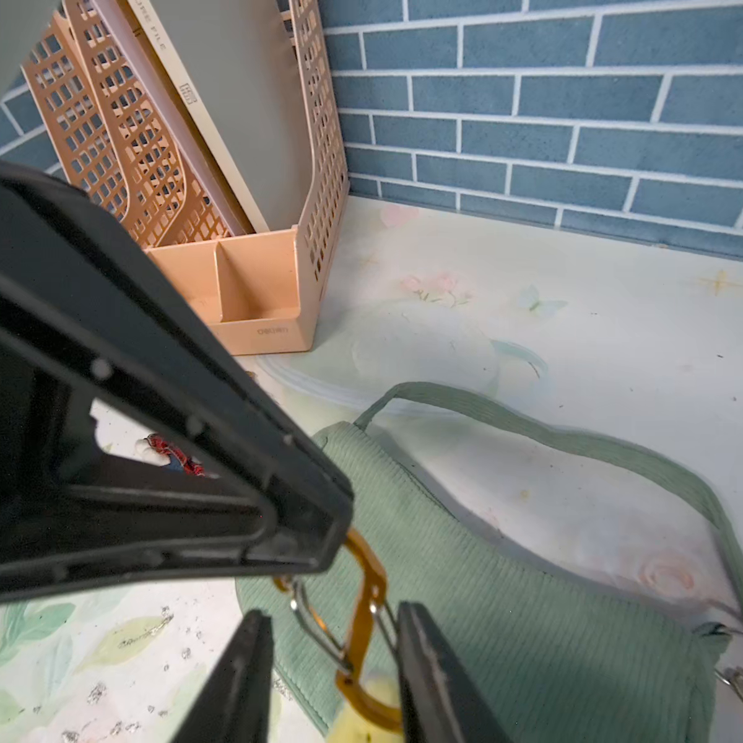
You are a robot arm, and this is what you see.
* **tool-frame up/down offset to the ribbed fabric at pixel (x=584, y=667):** down: 5.6 inches
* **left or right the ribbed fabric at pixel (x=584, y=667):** right
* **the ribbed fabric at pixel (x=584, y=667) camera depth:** 9.0 inches
